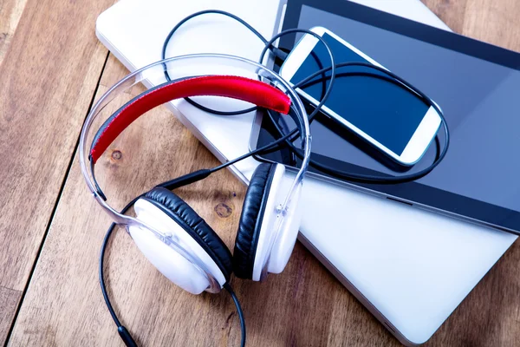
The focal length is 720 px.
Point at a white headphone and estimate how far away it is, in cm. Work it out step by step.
Position in the image: (176, 216)
Edges: (173, 60), (225, 284)
Span in pixels = √((225 − 173)² + (284 − 60)²) = 230 px
Physical span ≈ 17.5 cm
Distance = focal length × physical span / span in pixels = 720 × 17.5 / 230 = 54.8 cm
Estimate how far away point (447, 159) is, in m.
0.62
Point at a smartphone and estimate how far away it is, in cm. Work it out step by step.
Position in the image: (363, 98)
Edges: (294, 48), (427, 147)
Span in pixels = √((427 − 294)² + (147 − 48)²) = 166 px
Physical span ≈ 14.5 cm
Distance = focal length × physical span / span in pixels = 720 × 14.5 / 166 = 62.9 cm
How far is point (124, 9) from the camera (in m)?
0.65
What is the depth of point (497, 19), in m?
0.71
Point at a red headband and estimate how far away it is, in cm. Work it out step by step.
Position in the image: (184, 91)
Edges: (95, 136), (279, 89)
Span in pixels = √((279 − 95)² + (136 − 89)²) = 190 px
Physical span ≈ 15.4 cm
Distance = focal length × physical span / span in pixels = 720 × 15.4 / 190 = 58.4 cm
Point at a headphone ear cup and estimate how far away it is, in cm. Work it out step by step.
Position in the image: (257, 221)
Edges: (244, 278), (270, 164)
Span in pixels = √((270 − 244)² + (278 − 164)²) = 117 px
Physical span ≈ 8.8 cm
Distance = focal length × physical span / span in pixels = 720 × 8.8 / 117 = 54.2 cm
